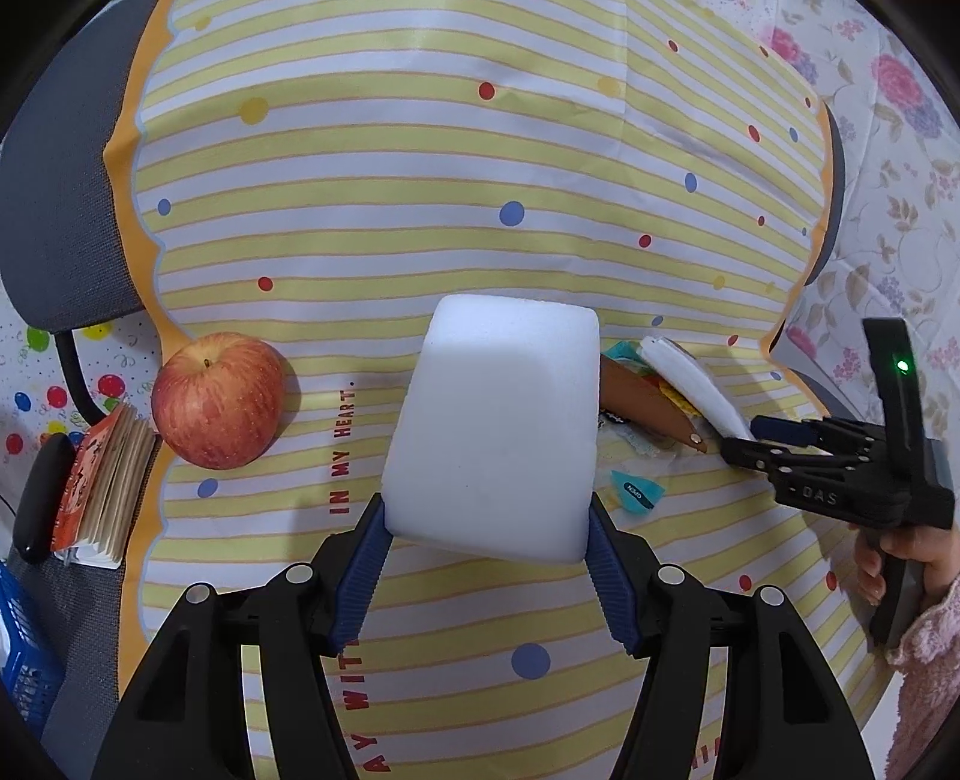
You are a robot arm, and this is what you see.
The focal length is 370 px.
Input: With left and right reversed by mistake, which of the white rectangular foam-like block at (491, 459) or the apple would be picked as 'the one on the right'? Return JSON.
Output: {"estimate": "the apple"}
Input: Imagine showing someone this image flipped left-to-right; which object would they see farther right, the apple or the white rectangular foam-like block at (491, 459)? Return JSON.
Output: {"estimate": "the apple"}
